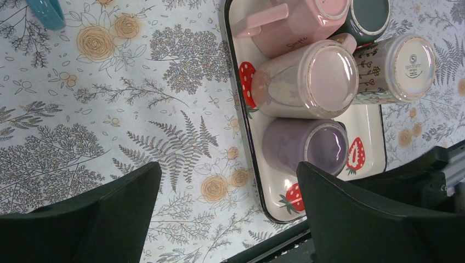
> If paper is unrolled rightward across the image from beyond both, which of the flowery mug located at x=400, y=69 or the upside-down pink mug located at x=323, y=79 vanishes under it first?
the upside-down pink mug
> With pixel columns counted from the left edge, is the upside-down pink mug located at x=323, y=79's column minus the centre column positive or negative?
positive
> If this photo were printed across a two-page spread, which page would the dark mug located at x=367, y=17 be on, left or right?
right
